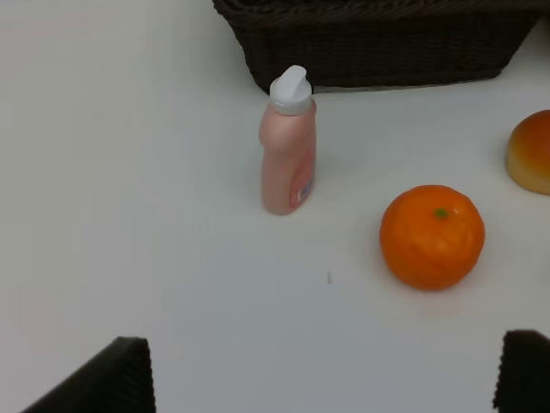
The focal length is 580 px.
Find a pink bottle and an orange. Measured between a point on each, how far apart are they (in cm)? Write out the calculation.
Pink bottle: at (288, 131), depth ≈ 39.0 cm
Orange: at (432, 227), depth ≈ 38.6 cm
Gap across the image ≈ 11.6 cm
Depth gap = 39.0 − 38.6 = 0.4 cm
Straight-line distance = √(gap across the image² + depth gap²) = √(11.6² + 0.4²) = 11.6 cm
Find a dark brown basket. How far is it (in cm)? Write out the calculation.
Location: (357, 31)
Edges: (235, 35), (526, 35)
Size in the image = 526 − 235 = 291 px
Physical size ≈ 24.8 cm
Depth = focal length × physical size / size in the image = 580 × 24.8 / 291 = 49.4 cm
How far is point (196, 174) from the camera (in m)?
0.475
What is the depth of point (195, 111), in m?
0.515
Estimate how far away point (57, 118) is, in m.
0.505
